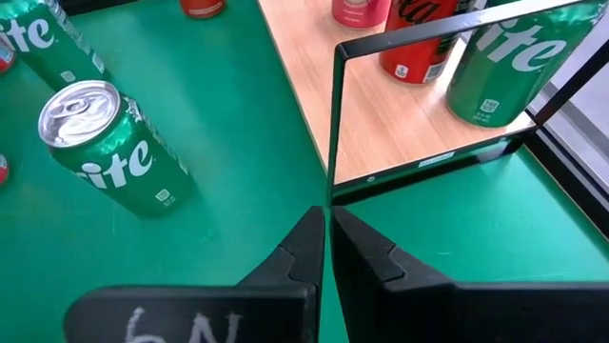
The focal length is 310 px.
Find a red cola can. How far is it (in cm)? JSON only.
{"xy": [413, 62], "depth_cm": 28.7}
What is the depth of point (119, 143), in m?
0.21
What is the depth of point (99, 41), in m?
0.43
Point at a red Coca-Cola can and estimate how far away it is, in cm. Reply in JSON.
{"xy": [358, 13], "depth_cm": 32.5}
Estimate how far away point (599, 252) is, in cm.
26.1
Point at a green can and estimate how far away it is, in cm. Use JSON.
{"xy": [100, 136], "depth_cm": 19.7}
